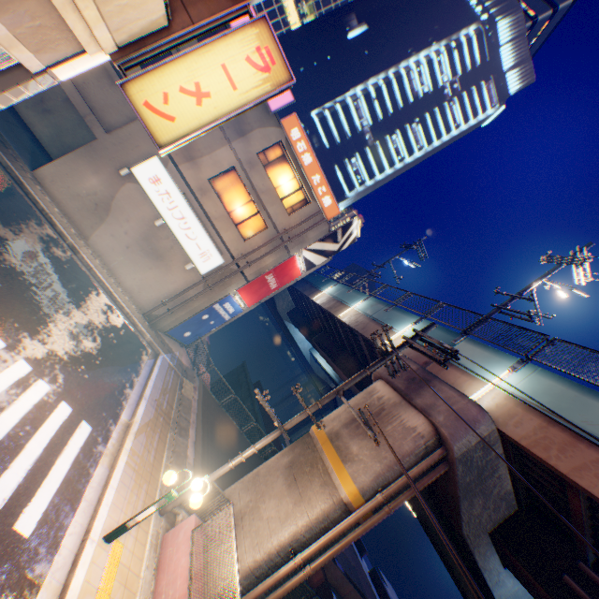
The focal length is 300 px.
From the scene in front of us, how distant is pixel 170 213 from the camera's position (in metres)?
15.5

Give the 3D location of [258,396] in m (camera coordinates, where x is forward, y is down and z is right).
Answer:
(8.38, 2.71, -1.14)

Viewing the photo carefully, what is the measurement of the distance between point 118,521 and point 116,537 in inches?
22.6

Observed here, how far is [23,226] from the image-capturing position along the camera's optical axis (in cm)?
1097

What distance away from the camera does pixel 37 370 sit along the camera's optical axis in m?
7.77

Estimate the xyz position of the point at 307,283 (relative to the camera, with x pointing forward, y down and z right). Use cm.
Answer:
(2781, -152, 74)

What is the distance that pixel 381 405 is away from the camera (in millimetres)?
10172

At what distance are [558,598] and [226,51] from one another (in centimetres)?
1519

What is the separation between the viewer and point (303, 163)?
1694 cm

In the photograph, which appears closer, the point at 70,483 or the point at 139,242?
the point at 70,483

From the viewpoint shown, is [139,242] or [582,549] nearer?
[582,549]

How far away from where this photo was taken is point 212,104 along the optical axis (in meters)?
6.36

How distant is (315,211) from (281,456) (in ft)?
43.1

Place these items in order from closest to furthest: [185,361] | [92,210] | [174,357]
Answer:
1. [92,210]
2. [174,357]
3. [185,361]

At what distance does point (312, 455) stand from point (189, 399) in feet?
25.2

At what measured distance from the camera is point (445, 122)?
49094 millimetres

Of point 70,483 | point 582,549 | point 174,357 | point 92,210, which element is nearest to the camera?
point 70,483

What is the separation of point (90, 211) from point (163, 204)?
3416 millimetres

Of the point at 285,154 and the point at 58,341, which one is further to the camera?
the point at 285,154

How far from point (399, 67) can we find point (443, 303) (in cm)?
4719

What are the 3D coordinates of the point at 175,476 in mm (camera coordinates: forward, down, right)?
(6594, 3905, -2730)

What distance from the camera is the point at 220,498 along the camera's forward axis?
1020cm

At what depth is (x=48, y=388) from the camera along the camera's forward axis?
7723 mm
